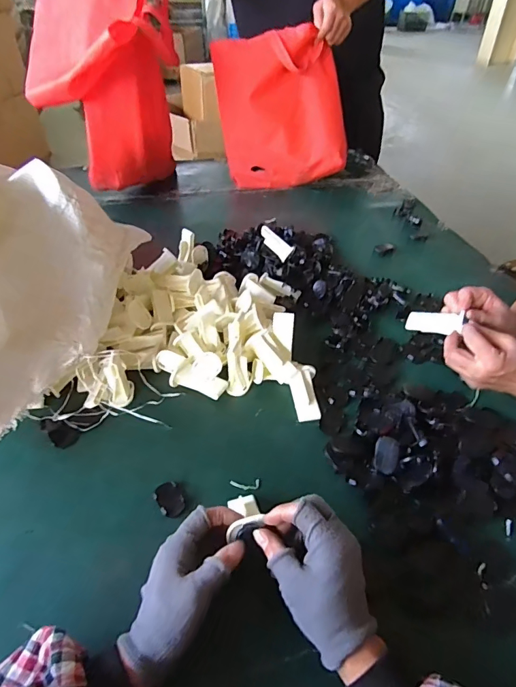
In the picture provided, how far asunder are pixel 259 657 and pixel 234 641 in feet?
0.082

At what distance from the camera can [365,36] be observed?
1288mm

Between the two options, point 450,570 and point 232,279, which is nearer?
point 450,570

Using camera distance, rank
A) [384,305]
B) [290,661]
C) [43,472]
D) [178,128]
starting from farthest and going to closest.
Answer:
1. [178,128]
2. [384,305]
3. [43,472]
4. [290,661]

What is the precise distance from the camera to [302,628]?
35.0 cm

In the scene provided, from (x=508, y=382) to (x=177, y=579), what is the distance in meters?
0.454

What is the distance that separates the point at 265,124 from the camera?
1.053 metres

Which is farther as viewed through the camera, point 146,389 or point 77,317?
point 146,389

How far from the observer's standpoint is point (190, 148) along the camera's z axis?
242.6 centimetres

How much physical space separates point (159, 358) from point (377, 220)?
70.6cm

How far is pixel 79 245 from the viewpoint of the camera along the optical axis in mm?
574

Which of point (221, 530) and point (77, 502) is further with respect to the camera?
point (77, 502)

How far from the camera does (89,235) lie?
0.576 meters

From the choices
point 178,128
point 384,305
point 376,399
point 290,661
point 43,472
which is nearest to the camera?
point 290,661

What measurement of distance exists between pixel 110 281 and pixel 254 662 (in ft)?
1.553

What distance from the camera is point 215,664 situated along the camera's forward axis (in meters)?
0.365

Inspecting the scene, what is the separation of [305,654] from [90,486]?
0.297 m

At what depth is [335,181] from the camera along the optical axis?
3.866ft

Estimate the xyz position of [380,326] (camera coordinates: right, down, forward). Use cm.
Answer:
(20.5, -2.9, 69.9)

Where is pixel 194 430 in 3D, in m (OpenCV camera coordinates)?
(-0.085, 0.117, 0.555)

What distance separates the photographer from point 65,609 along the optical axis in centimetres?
40.2

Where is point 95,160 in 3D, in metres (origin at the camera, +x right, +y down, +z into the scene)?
(-0.405, -0.457, 1.036)

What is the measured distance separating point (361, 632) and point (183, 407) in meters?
0.346
